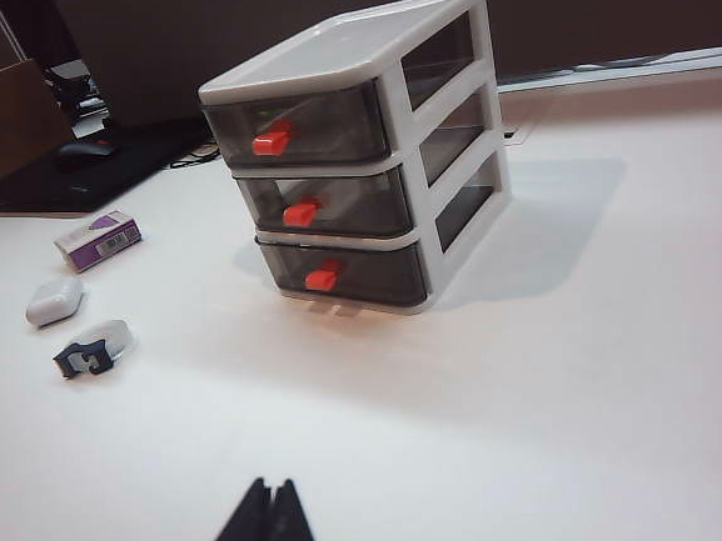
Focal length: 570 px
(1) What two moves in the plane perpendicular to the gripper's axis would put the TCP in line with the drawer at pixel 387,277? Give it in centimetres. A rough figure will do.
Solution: 4cm right, 10cm down
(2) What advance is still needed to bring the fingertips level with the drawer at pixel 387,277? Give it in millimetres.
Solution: 243mm
